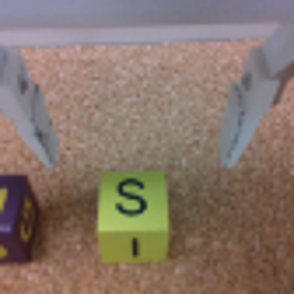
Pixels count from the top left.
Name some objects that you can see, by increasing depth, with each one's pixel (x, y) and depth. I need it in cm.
1. yellow-green letter cube: [131, 204]; 17.9 cm
2. purple cube: [19, 208]; 17.9 cm

